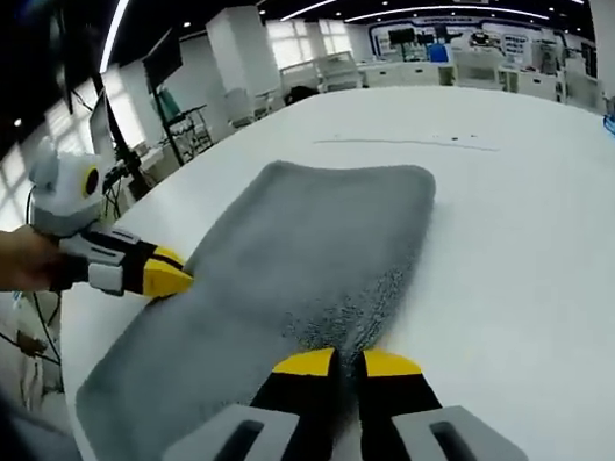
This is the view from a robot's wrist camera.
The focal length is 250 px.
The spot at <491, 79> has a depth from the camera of 1.491 meters.
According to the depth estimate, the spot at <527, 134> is 0.264 meters from the camera.
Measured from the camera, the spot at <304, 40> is 4.718 meters away.
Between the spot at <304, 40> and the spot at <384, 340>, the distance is 6.622 meters.
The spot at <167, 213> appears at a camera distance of 0.390 meters.
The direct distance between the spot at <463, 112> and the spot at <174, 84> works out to 4.984 meters.
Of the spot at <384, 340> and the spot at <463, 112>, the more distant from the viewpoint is the spot at <463, 112>.
